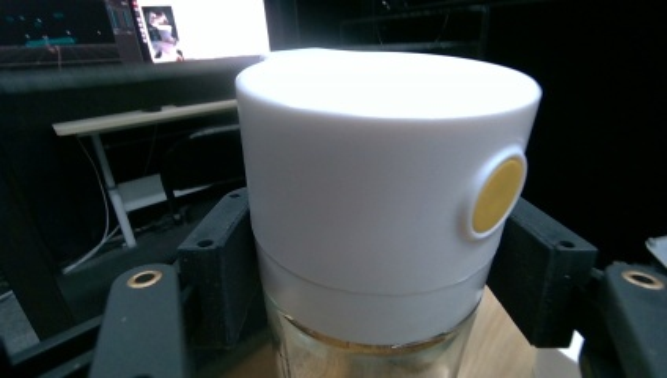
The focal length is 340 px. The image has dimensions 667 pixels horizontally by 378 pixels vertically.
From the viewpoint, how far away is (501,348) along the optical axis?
0.34 meters

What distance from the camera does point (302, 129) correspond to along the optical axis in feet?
0.18

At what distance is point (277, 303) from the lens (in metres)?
0.07

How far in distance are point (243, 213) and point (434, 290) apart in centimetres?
4.8

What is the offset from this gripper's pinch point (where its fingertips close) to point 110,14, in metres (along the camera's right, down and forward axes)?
(-0.969, -0.759, 1.345)

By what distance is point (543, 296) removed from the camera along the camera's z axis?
0.07m

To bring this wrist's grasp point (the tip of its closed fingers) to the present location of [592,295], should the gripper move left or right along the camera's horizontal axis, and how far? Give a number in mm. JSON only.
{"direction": "right", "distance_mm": 42}

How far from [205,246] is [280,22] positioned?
6.596 feet

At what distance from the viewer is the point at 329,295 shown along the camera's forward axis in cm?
6.5

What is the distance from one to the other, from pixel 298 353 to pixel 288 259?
2.5 cm

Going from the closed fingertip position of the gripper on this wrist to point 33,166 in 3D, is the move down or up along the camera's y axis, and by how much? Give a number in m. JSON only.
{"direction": "up", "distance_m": 0.110}

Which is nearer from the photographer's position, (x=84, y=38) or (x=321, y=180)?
(x=321, y=180)

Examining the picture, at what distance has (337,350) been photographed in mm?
70

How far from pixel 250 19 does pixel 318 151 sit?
1993 millimetres

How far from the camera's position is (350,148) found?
0.05 metres

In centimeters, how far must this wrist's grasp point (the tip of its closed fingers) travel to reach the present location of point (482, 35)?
123.4

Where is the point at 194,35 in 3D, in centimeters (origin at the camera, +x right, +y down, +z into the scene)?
(-68.3, -75.4, 166.4)

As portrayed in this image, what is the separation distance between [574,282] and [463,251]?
0.089 ft

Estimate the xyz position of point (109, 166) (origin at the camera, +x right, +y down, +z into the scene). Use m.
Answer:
(-0.993, -0.103, 1.502)

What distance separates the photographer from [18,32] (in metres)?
1.29

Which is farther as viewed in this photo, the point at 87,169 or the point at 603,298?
the point at 87,169

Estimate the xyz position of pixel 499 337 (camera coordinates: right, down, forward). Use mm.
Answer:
(176, 157, 360)

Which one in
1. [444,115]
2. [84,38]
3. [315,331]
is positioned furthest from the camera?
[84,38]

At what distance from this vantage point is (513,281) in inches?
3.16

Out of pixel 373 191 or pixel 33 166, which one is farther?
pixel 33 166

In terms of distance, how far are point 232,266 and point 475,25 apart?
1.31m

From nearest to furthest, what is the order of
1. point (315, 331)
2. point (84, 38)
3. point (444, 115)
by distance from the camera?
point (444, 115) < point (315, 331) < point (84, 38)
